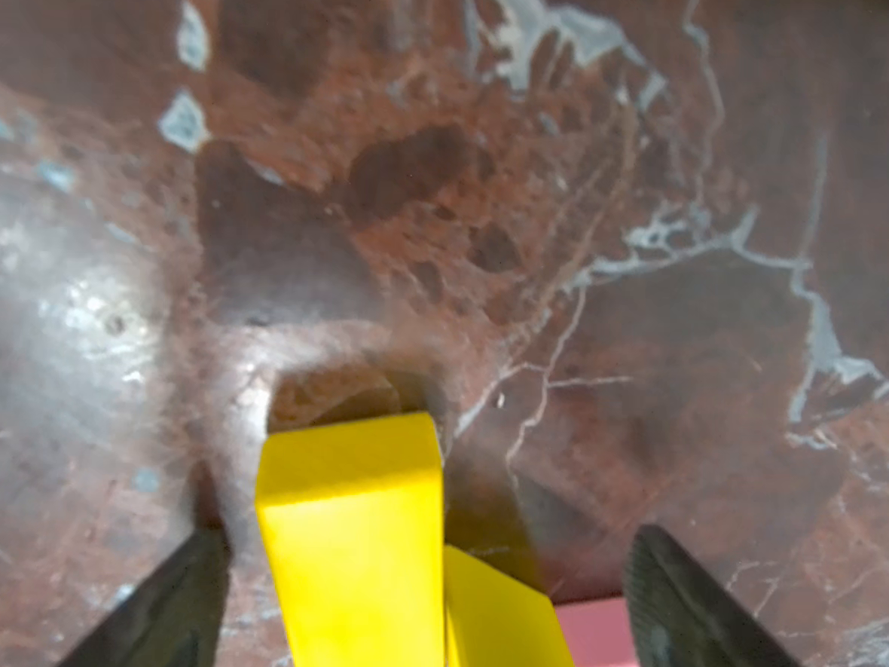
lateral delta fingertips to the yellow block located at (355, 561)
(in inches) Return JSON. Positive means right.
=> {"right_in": -0.5}
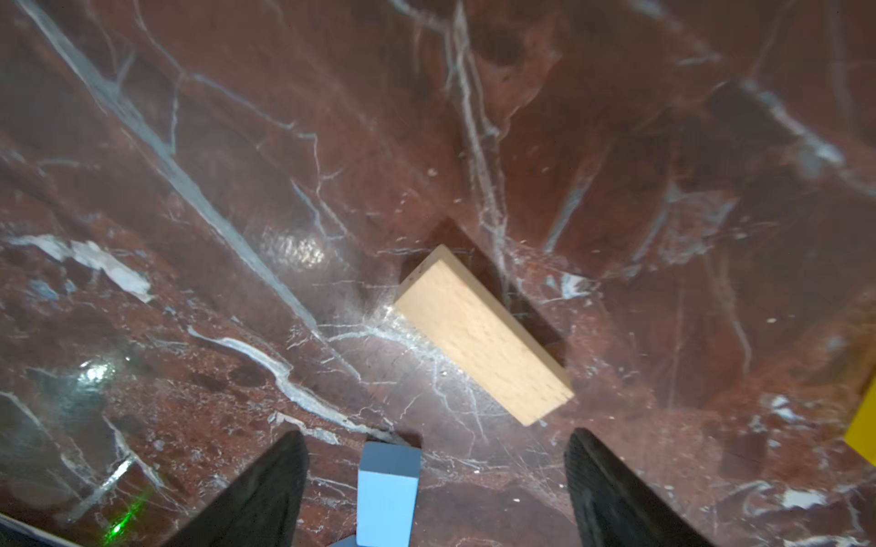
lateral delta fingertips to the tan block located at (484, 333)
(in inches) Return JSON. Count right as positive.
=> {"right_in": 0.7}
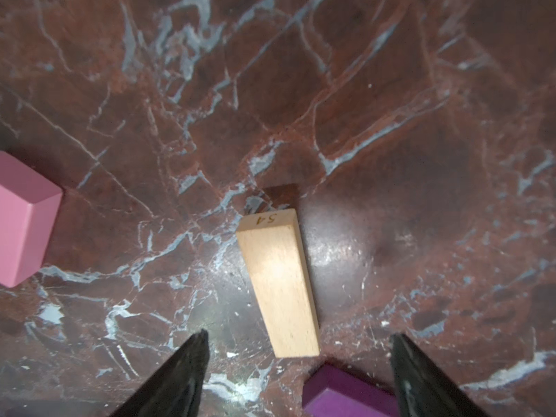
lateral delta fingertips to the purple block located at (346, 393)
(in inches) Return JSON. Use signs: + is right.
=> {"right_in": 1.1}
